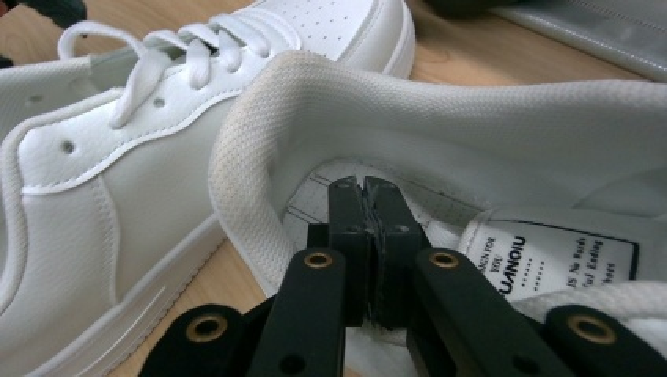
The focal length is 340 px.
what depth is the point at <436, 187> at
5.3 in
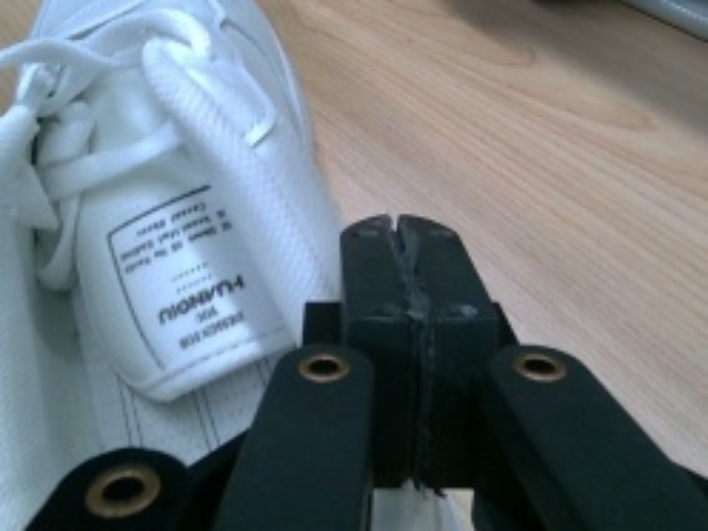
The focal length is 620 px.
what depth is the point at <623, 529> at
2.0 in
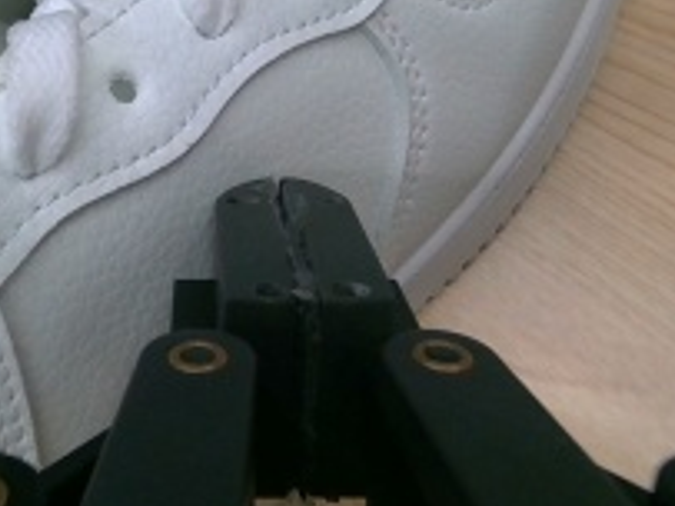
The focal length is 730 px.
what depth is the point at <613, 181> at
6.5 in
